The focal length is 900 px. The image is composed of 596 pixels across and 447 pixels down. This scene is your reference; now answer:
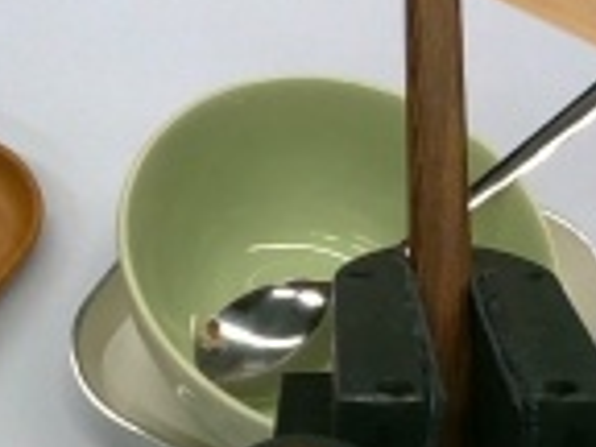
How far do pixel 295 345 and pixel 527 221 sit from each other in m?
0.076

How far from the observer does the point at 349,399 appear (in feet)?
0.252

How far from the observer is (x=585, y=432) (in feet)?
0.244

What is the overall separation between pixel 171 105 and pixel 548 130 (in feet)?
0.492

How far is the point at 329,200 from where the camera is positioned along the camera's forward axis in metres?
0.293

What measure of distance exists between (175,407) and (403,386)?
0.654 feet

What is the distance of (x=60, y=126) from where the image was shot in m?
0.332

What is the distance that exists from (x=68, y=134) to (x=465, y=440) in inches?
10.36

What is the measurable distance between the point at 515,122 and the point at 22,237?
0.207 metres

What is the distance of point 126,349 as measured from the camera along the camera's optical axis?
0.913ft

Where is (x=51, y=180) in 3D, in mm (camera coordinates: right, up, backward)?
(-84, 15, -316)

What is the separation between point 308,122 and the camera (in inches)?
10.98

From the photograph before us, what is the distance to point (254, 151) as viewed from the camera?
0.910 ft

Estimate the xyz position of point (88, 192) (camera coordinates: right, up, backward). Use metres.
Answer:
(-0.071, 0.010, -0.316)

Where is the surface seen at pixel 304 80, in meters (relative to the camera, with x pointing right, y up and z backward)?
(0.002, 0.042, -0.272)

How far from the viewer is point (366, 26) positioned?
0.400 metres

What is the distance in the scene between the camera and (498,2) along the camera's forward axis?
432mm
